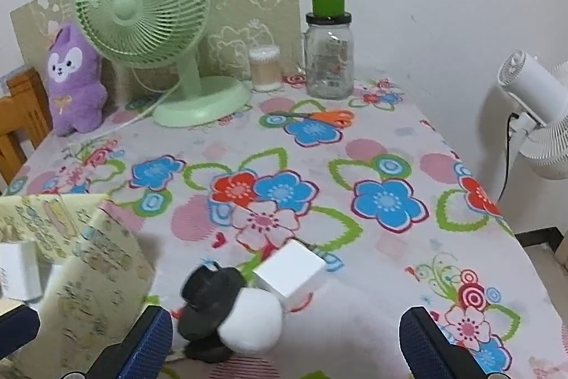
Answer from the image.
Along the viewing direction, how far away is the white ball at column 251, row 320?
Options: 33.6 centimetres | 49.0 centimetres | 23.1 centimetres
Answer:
23.1 centimetres
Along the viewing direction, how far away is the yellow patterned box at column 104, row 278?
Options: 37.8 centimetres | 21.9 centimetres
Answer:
21.9 centimetres
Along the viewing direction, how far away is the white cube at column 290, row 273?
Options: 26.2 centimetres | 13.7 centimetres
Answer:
26.2 centimetres
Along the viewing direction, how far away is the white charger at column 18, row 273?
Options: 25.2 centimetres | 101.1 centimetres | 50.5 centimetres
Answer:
25.2 centimetres
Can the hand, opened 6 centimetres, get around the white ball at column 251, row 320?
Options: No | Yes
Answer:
Yes
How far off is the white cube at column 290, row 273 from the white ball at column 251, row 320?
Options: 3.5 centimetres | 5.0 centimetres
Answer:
5.0 centimetres
